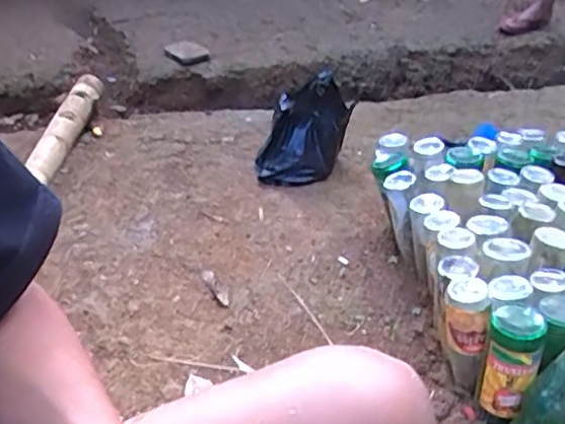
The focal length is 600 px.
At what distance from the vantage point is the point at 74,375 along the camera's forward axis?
340 millimetres

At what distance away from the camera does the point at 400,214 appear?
1.126 m

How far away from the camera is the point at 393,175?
110.1 centimetres

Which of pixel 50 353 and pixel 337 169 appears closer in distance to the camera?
pixel 50 353

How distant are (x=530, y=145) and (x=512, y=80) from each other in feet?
4.586

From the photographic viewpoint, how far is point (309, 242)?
1295 millimetres

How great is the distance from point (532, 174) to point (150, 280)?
2.465 ft

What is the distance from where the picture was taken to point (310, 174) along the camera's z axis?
1498mm

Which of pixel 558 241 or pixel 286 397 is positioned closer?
pixel 286 397

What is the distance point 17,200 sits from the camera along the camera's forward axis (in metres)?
0.335

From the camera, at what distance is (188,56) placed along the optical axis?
8.025 ft

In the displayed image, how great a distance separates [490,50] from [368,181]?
1.227 meters

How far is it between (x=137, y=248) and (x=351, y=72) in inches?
55.96

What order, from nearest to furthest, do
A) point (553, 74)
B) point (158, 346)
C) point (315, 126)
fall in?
point (158, 346)
point (315, 126)
point (553, 74)

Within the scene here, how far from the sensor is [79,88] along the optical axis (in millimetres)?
1924

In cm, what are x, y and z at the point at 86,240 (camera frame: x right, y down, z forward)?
(-42.7, 6.3, 131.8)

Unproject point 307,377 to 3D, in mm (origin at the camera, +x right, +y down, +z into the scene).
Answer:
(17, 109, 397)

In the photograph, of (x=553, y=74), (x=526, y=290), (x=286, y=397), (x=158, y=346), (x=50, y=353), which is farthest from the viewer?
(x=553, y=74)

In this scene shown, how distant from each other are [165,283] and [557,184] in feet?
2.455

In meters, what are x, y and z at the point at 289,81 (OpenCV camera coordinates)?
(0.027, -0.500, 2.319)

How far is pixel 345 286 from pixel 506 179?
354 mm

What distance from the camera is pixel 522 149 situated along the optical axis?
1.176 m

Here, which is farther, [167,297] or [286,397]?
[167,297]
